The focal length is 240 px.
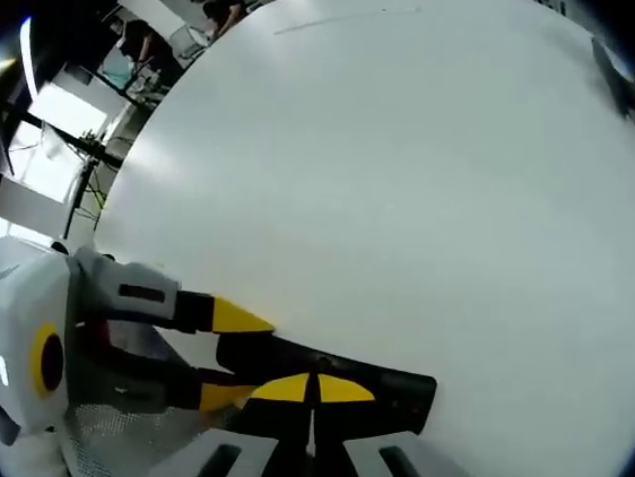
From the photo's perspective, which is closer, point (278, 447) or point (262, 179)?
point (278, 447)

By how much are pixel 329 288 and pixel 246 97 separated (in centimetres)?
28.9

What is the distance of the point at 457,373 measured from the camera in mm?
102

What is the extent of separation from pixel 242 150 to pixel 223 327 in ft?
0.619

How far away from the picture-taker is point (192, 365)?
0.575ft

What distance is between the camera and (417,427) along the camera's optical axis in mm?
90

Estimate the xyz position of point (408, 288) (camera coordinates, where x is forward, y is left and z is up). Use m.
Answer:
(0.131, -0.054, -0.029)

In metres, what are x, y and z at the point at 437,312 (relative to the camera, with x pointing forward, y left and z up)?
(0.119, -0.069, -0.041)

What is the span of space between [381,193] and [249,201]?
116 millimetres

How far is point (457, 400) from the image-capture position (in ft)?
0.312

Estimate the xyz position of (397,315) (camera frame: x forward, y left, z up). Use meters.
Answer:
(0.128, -0.047, -0.044)

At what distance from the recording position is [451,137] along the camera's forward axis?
150mm

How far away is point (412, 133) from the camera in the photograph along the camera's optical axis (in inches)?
6.42

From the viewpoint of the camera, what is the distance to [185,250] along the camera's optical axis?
8.90 inches

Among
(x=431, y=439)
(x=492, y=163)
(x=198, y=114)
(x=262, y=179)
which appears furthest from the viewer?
(x=198, y=114)

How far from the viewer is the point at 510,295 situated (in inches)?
4.06

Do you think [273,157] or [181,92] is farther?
[181,92]

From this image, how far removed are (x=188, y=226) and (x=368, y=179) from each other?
0.642 feet

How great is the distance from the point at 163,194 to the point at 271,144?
0.197m

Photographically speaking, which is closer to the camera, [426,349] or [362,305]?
[426,349]

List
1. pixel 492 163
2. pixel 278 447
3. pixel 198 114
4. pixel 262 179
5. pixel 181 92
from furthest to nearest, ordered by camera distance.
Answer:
1. pixel 181 92
2. pixel 198 114
3. pixel 262 179
4. pixel 492 163
5. pixel 278 447

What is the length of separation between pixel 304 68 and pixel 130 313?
1.056 feet

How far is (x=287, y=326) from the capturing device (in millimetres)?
154
